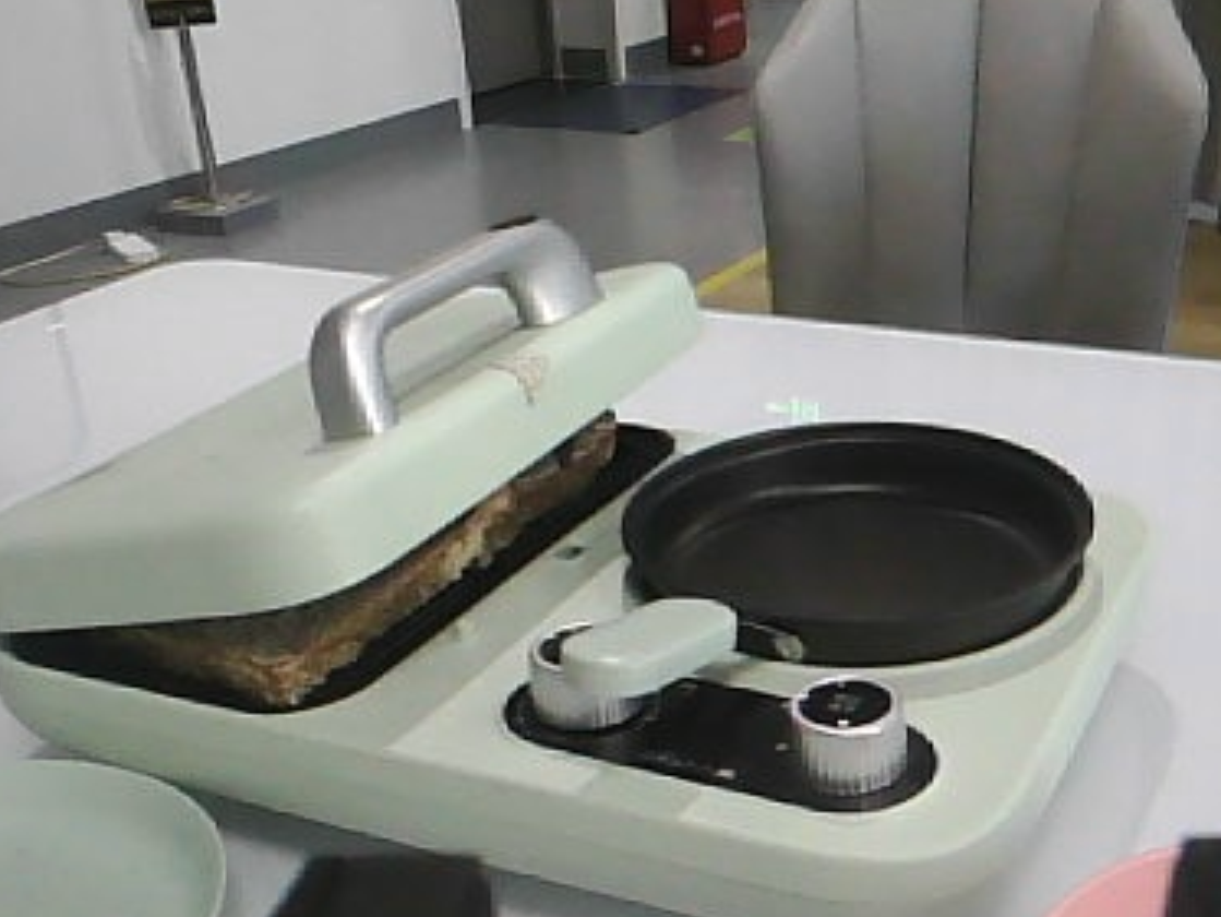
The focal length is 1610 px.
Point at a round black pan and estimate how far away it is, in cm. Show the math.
Position in the image: (878, 542)
Edges: (626, 543), (1088, 543)
Size in the image = 1088 − 626 = 462 px
Real size ≈ 15.6 cm
Depth = focal length × real size / size in the image = 1610 × 15.6 / 462 = 54.4 cm
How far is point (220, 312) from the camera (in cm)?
107.8
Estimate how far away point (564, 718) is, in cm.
46.6
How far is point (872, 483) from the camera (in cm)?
62.3
